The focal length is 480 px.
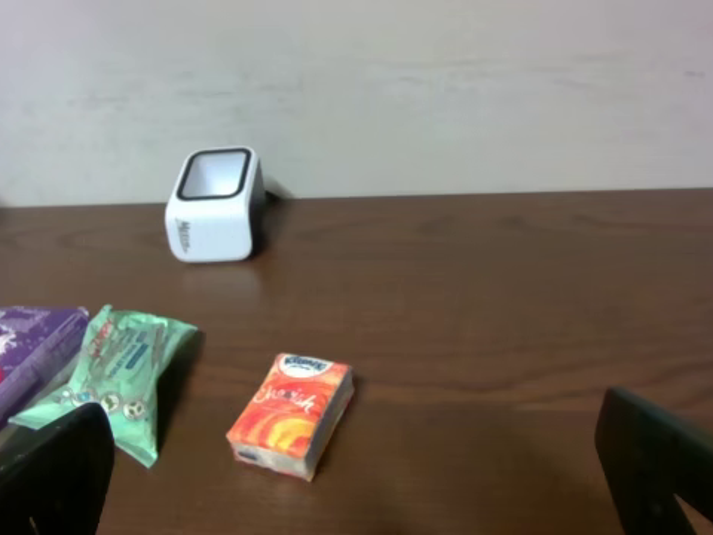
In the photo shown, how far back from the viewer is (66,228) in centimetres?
60.3

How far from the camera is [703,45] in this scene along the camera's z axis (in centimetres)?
48.7

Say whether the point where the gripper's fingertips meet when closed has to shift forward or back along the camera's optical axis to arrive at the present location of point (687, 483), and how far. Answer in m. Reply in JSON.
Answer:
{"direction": "back", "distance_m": 0.022}

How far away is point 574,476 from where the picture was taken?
26.3cm

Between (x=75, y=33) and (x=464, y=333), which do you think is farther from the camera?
(x=75, y=33)

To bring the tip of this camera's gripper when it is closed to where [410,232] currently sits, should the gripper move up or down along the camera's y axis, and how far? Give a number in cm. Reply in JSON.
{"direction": "up", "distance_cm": 7.2}

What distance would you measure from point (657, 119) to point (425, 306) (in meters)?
0.354

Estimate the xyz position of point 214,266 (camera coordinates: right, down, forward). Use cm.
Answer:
(-14.6, -0.1, 49.1)

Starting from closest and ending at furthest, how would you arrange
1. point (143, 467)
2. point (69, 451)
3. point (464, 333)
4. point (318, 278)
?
point (69, 451), point (143, 467), point (464, 333), point (318, 278)

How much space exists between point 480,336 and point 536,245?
15.5 centimetres

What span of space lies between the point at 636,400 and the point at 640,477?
0.51 inches

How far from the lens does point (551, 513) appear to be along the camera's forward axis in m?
0.247

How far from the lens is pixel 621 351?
341 millimetres

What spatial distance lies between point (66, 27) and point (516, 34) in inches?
20.00

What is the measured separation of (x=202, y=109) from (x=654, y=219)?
521mm

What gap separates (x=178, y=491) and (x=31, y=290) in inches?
12.78

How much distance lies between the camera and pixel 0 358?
0.973 feet

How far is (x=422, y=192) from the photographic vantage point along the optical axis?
60.2 cm

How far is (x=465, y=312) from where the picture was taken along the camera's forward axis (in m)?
0.393

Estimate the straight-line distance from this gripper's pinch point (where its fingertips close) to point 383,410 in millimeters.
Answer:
226

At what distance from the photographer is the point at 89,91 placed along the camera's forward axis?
1.914 feet

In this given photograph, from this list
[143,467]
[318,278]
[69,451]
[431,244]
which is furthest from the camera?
[431,244]

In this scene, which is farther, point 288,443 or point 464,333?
point 464,333

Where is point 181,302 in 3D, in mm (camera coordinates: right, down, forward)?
(-160, 32, 439)

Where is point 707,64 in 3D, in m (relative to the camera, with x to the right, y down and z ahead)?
(0.359, -0.207, 0.496)

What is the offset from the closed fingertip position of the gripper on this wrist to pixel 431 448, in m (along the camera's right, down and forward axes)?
(0.047, 0.072, 0.190)
